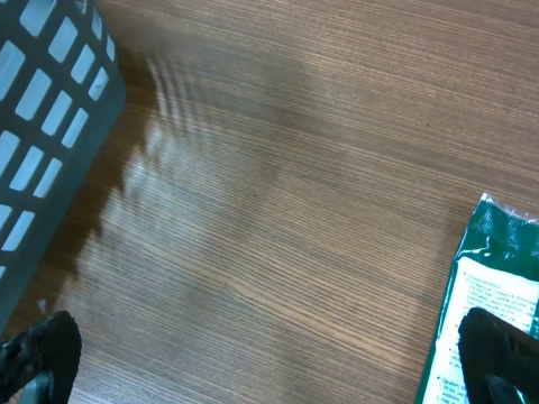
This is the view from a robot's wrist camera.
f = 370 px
For a straight-on approach to the grey basket at x=18, y=84, what lateral and vertical repositioning does the gripper need first?
Left by 126 millimeters and up by 46 millimeters
Relative to the hand, does the packet at x=537, y=273 fall on the left or right?
Right
If the hand keeps moving straight where it points, how far until the fingertips are level with the grey basket at x=18, y=84?
Roughly 118 millimeters
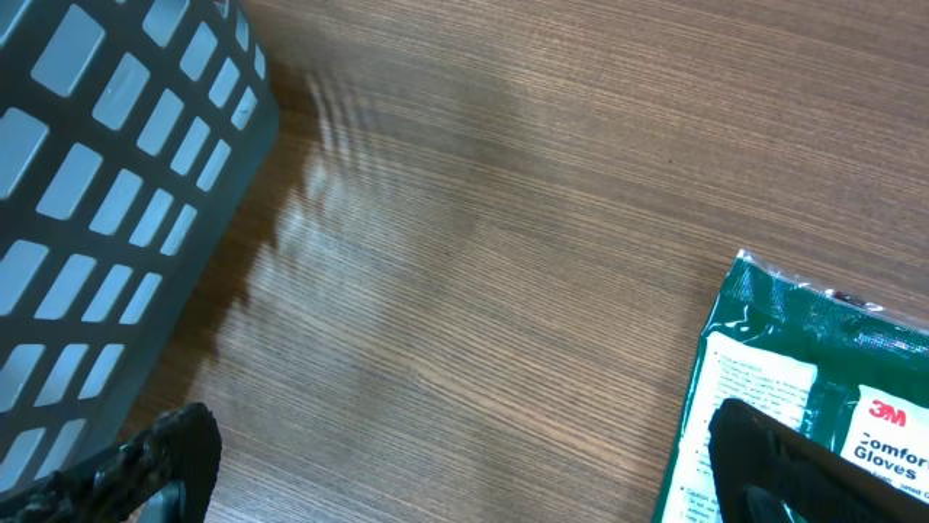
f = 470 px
For a straight-on approach to the grey basket at x=140, y=108, what lateral and vertical repositioning does the gripper need first?
Left by 126 millimeters and up by 46 millimeters
If the hand keeps moving straight where it points, how far until the fingertips are level with the grey basket at x=140, y=108?
Roughly 118 millimeters
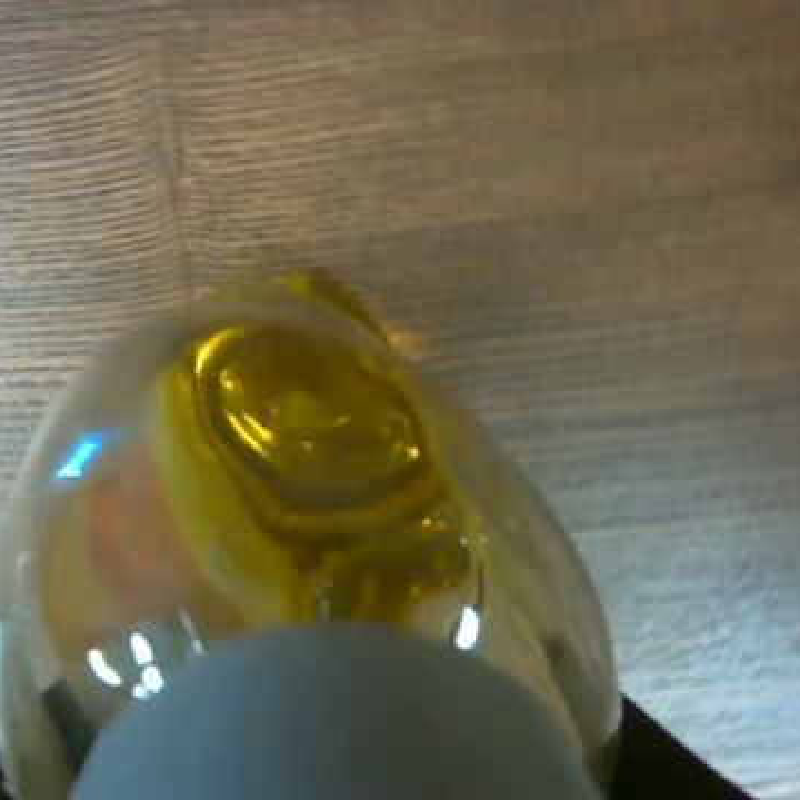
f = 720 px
If the hand keeps moving straight where it points, how far until the fingertips are level with the bottle at x=343, y=498?
Roughly 79 millimeters
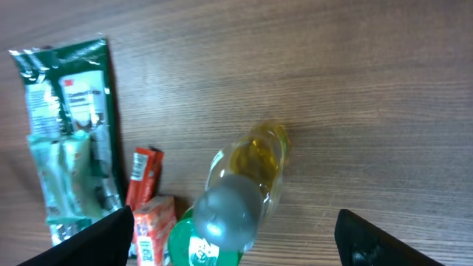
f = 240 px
If the hand keeps moving straight where it points, how far until the fingertips are level with the bottle at x=235, y=205?
Roughly 10 millimeters
